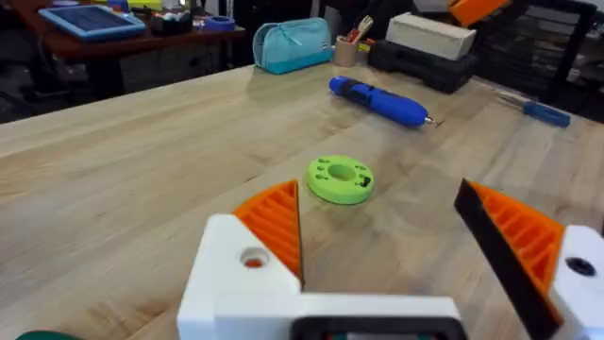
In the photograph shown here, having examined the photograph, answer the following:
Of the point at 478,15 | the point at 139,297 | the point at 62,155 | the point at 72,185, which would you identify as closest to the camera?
the point at 478,15

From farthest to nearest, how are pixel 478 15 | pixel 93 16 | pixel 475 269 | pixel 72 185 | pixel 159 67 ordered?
pixel 159 67
pixel 93 16
pixel 72 185
pixel 475 269
pixel 478 15

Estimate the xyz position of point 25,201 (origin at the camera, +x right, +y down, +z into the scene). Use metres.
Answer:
(-0.303, 0.031, 0.380)

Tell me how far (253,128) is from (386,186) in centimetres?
23.4

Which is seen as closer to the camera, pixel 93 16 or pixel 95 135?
pixel 95 135

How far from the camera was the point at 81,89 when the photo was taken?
2152 mm

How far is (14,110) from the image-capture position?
190.9 cm

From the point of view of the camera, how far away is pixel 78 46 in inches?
38.93

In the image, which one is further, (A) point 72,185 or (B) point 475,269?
(A) point 72,185

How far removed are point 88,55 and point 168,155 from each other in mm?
747

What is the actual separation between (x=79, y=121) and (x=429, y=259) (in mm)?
528

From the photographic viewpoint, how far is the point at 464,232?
1.387ft

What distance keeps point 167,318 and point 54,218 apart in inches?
7.17

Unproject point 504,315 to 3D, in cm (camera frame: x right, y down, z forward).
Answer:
(19.8, 13.8, 33.2)

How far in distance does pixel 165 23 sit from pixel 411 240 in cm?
112.4

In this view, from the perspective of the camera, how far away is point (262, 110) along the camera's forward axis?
2.066ft

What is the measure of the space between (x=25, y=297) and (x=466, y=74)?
0.922 m

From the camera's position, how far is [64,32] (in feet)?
3.435

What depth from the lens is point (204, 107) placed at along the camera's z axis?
60.9cm

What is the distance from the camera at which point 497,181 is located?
0.527 meters

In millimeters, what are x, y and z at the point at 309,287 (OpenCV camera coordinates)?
(9, 110, 332)

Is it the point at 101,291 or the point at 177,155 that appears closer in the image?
the point at 101,291

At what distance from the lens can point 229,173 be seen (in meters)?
0.465
